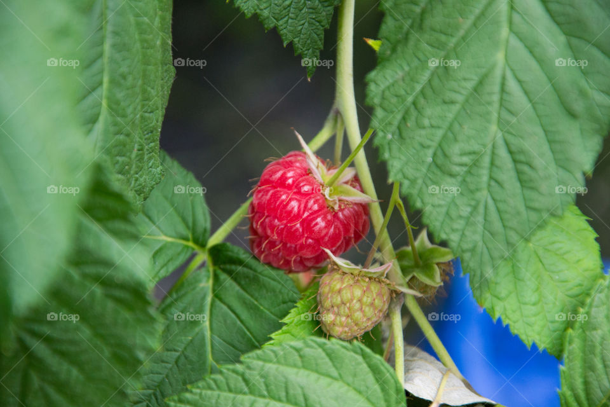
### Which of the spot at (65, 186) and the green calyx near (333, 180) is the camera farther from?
The green calyx near (333, 180), it's more distant.

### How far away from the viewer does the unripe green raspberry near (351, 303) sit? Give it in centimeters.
Somewhere near 12.5 centimeters.

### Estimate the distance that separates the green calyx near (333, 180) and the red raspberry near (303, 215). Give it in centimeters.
About 0.8 centimeters, straight-line.

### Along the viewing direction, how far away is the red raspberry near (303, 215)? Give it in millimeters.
The red raspberry near (303, 215) sits about 133 millimeters away.

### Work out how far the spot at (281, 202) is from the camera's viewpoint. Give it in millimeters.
Roughly 134 millimeters.

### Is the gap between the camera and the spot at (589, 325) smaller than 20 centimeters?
Yes

